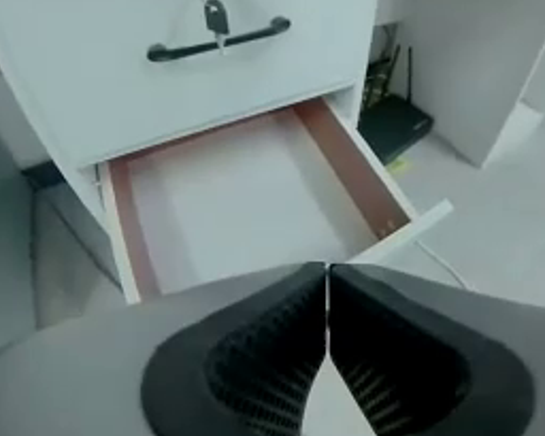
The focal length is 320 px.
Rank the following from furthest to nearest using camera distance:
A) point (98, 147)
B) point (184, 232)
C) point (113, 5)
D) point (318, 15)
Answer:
1. point (184, 232)
2. point (98, 147)
3. point (318, 15)
4. point (113, 5)

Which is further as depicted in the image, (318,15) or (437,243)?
(437,243)

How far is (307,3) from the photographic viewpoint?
0.224m

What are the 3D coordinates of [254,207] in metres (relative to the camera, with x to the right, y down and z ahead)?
(-0.025, -0.014, 0.448)

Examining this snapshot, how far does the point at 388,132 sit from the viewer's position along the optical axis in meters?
0.873

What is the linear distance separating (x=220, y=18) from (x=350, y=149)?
25.1cm

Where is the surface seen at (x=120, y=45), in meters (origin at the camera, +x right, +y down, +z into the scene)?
(-0.115, -0.115, 0.202)

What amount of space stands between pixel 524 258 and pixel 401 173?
1.303ft

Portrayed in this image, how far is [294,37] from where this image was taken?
0.249 m

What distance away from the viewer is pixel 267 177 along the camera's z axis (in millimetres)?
462

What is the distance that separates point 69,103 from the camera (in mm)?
224

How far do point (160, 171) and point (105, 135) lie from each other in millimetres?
214

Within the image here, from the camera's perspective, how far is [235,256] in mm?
430

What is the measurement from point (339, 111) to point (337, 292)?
1.054ft

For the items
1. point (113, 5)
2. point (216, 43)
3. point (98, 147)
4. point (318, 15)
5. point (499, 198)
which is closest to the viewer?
point (113, 5)

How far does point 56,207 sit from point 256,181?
630 mm

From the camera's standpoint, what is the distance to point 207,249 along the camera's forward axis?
1.423 ft

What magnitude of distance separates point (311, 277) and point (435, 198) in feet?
2.662

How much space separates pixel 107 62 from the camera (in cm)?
20.9

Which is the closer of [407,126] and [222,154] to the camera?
[222,154]

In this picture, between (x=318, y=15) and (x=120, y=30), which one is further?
(x=318, y=15)

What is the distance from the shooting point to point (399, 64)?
89.0 centimetres

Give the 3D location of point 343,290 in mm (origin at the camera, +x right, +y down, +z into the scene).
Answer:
(22, 24, 106)
